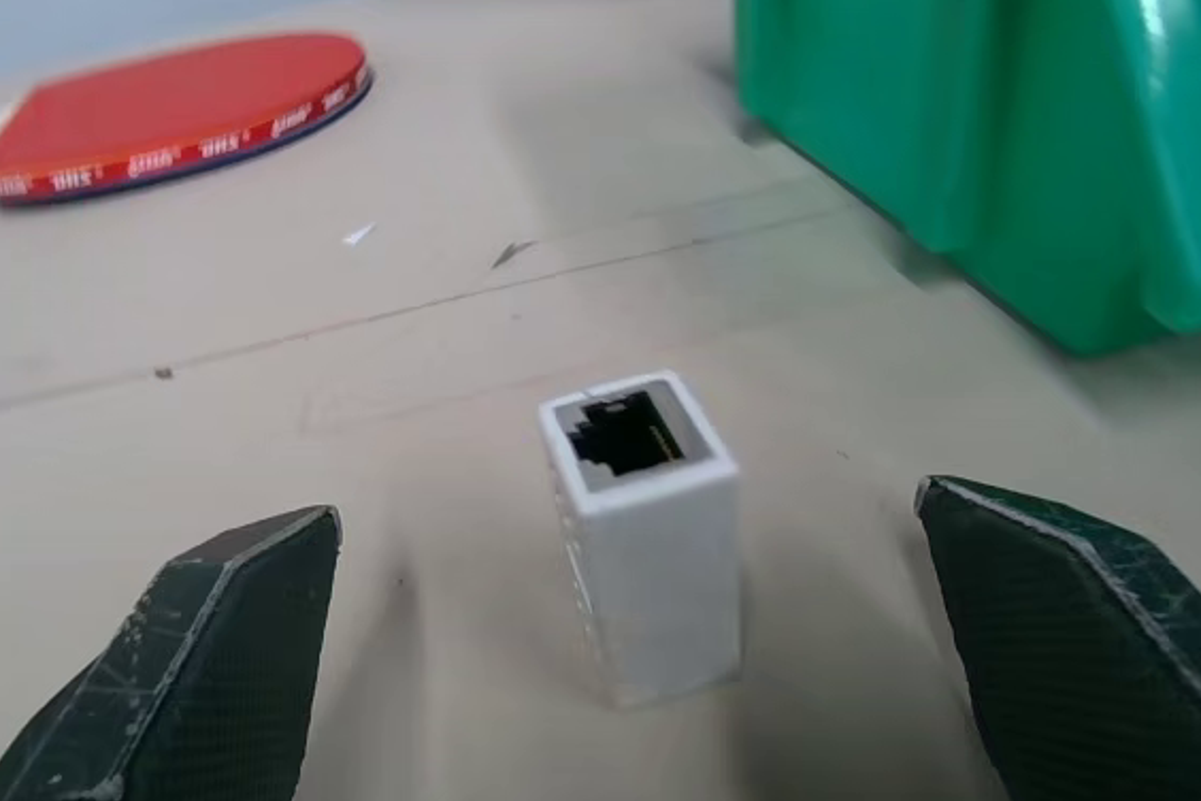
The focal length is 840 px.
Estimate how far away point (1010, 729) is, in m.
0.081
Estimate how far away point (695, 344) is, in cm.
15.9
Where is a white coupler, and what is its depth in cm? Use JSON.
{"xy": [642, 537], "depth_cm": 8.6}
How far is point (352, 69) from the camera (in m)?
0.307
